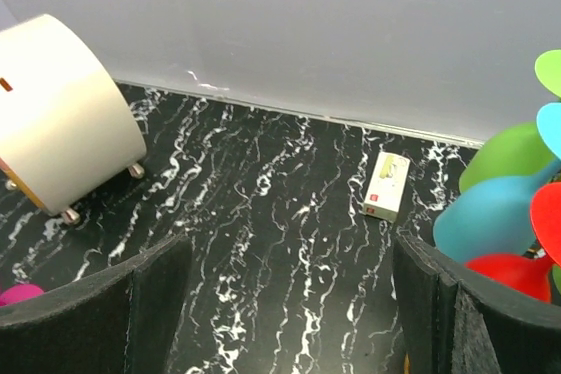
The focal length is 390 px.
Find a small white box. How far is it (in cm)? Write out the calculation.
Pixel: (382, 203)
Endpoints: (370, 181), (402, 191)
Size in the image = √((402 - 370)² + (191 - 181)²) = 34 px
Actual size ≈ 5.3 cm
Distance from the camera = focal length × actual size / size in the image = 390 × 5.3 / 34 = 60.8 cm
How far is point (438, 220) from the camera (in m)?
0.415
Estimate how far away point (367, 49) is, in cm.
66.4
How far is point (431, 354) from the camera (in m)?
0.105
